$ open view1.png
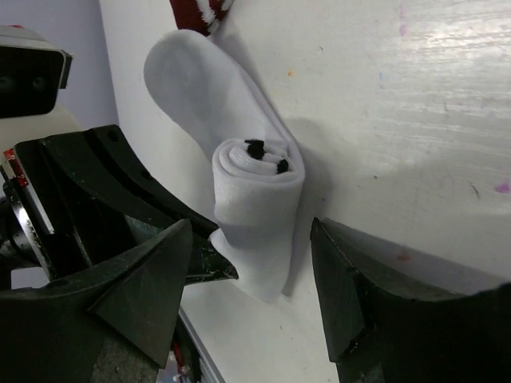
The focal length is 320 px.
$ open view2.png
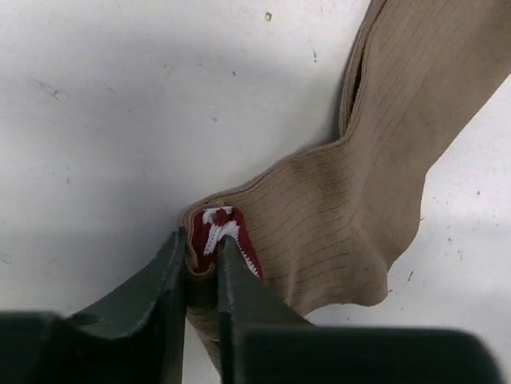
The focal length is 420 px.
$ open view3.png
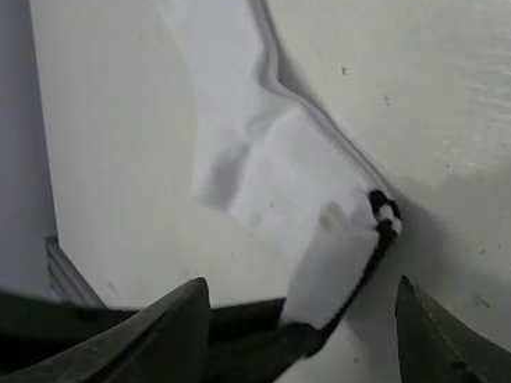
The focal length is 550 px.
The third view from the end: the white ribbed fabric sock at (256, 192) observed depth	134 mm.
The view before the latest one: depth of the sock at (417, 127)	200 mm.
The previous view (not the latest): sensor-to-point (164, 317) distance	82 mm.
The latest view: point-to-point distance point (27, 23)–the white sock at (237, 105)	469 mm.
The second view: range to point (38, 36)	112 mm.
